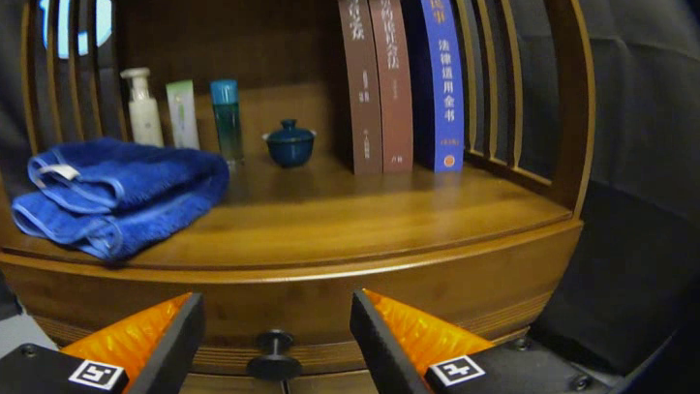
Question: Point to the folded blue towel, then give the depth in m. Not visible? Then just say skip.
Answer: (114, 195), 0.192 m

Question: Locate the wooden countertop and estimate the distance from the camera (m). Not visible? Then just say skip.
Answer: (385, 216), 0.266 m

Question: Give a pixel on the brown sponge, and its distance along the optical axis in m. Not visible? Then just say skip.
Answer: skip

